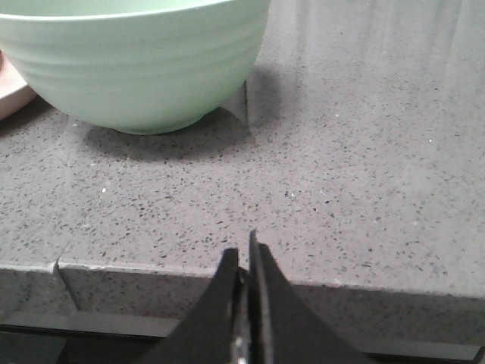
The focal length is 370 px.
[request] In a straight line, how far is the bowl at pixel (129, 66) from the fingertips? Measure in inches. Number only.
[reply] 5.5
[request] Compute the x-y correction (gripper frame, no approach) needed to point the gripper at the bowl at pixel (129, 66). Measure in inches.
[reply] left by 2.5, up by 2.1
